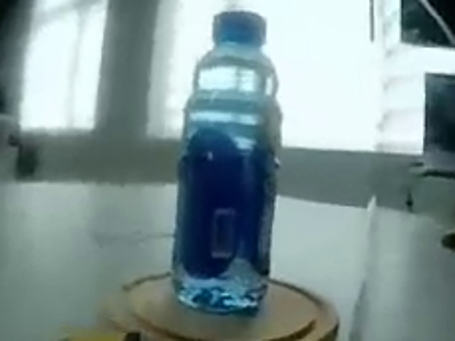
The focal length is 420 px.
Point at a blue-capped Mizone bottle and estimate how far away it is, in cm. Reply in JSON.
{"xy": [227, 189], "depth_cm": 27.4}
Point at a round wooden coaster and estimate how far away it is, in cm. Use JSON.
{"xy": [183, 338], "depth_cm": 24.2}
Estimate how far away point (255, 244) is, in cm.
28.2
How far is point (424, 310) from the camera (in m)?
0.339
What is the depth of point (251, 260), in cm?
28.1
